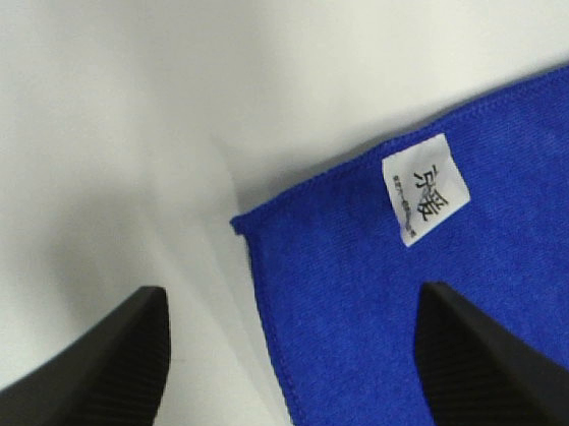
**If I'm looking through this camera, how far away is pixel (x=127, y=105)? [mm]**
154

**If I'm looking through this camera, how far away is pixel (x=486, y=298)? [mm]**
189

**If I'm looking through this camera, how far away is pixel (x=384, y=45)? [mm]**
169

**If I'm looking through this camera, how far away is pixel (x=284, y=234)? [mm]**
169

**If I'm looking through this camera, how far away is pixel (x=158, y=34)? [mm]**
153

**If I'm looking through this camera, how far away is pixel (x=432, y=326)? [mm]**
110

